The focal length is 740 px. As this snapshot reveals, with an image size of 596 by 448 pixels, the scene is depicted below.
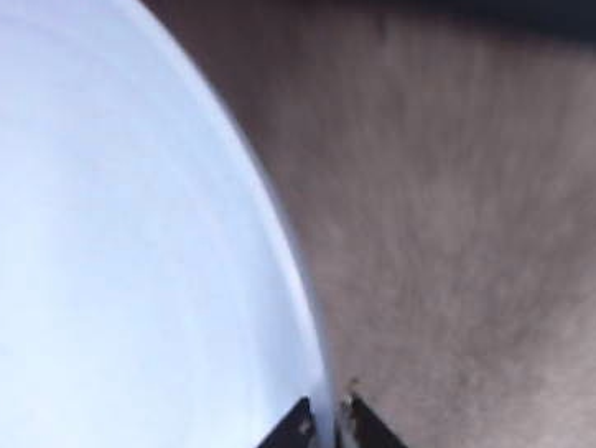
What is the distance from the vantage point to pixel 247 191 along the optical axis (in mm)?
131

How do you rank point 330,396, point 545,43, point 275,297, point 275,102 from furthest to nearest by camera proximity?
point 275,102 > point 545,43 > point 275,297 > point 330,396

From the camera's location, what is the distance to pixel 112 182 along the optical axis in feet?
0.52

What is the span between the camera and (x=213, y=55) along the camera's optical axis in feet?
0.79

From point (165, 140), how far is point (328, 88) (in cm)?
9.3

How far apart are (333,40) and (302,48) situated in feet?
0.03

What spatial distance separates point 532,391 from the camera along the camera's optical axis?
0.21 m

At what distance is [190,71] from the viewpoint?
12.5 centimetres

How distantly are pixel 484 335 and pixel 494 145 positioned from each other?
0.182ft

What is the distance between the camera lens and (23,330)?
177mm

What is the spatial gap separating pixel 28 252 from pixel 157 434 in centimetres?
5.1

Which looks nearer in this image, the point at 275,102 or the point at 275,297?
the point at 275,297

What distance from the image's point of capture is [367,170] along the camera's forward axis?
0.23 metres

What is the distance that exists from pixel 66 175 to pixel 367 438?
91mm

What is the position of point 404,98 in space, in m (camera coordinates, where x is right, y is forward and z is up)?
(0.031, 0.222, 0.037)

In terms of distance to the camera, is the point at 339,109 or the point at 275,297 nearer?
the point at 275,297

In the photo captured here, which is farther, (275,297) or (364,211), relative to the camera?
(364,211)

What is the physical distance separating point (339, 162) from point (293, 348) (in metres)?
0.10

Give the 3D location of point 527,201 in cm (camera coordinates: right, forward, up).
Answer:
(6.6, 21.1, 0.6)

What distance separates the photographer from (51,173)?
0.538ft

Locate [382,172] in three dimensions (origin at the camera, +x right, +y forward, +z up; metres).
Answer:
(0.026, 0.224, 0.016)

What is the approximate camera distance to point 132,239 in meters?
0.16

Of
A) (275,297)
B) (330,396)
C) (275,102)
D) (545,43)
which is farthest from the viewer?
(275,102)
